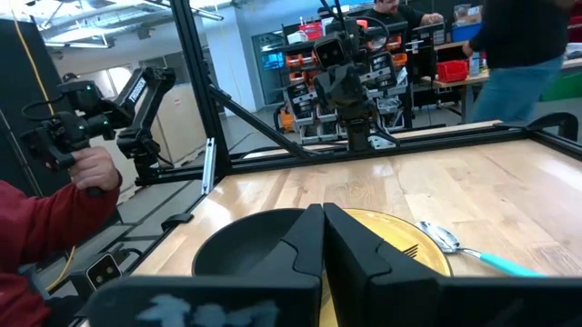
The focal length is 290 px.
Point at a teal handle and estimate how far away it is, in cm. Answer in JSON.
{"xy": [504, 264], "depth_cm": 30.5}
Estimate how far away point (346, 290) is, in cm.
7.3
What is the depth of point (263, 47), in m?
4.933
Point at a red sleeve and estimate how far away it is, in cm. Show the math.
Position in the image: (67, 214)
Edge pixels: (63, 188), (73, 245)
Span in the image = sqrt((73 - 63)^2 + (245 - 188)^2) = 58 px
Real span: about 11.6 cm
Depth = focal length * real span / span in the image = 290 * 11.6 / 58 = 58.0 cm
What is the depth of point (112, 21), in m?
4.302
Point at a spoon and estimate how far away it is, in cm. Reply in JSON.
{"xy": [443, 237], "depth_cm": 36.8}
